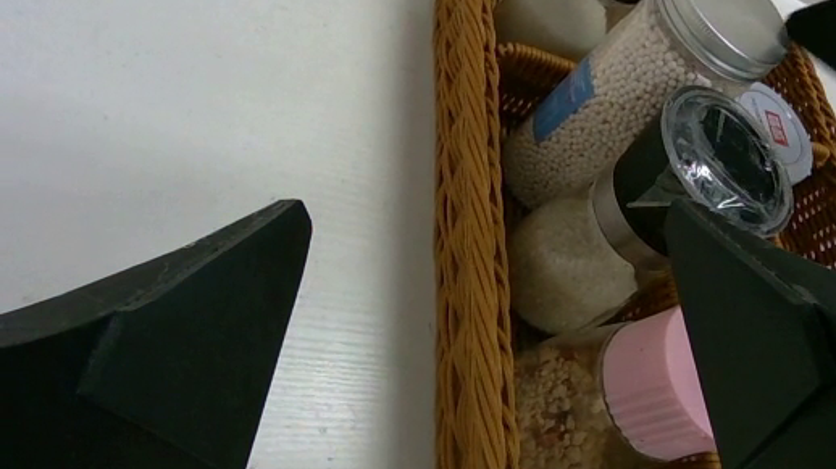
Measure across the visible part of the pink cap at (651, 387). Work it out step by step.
Real size ≈ 4.6 cm
Edge pixels: (635, 323), (671, 460)
Size in the image = √((671 − 635)² + (460 − 323)²) = 142 px
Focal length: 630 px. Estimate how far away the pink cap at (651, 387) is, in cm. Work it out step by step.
Depth = focal length × real size / size in the image = 630 × 4.6 / 142 = 20.4 cm
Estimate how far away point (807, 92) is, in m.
0.460
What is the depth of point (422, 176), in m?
0.330
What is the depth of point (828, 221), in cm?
42.4
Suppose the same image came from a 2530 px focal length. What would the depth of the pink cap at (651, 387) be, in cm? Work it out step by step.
Depth = focal length × real size / size in the image = 2530 × 4.6 / 142 = 82.0 cm
